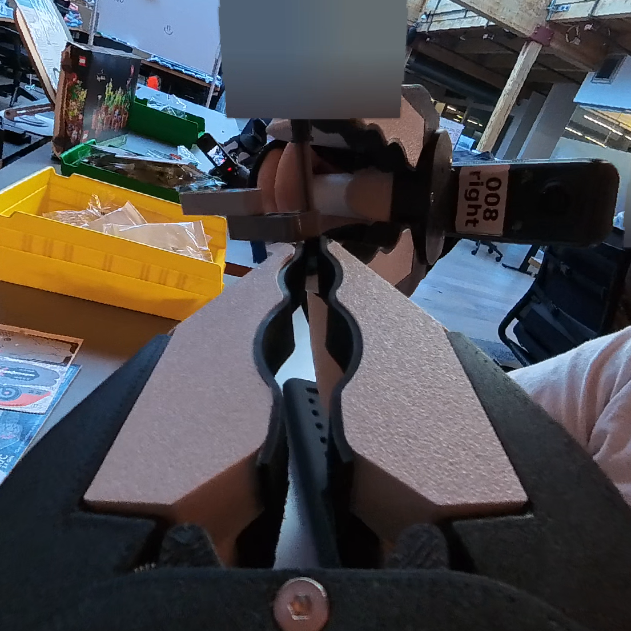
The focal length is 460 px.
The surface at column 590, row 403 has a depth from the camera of 1.2 ft.
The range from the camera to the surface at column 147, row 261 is 1.9 ft.
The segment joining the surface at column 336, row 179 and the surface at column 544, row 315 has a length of 6.5 ft.
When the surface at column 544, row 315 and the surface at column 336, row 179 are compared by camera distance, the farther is the surface at column 544, row 315.
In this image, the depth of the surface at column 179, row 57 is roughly 11.6 ft.
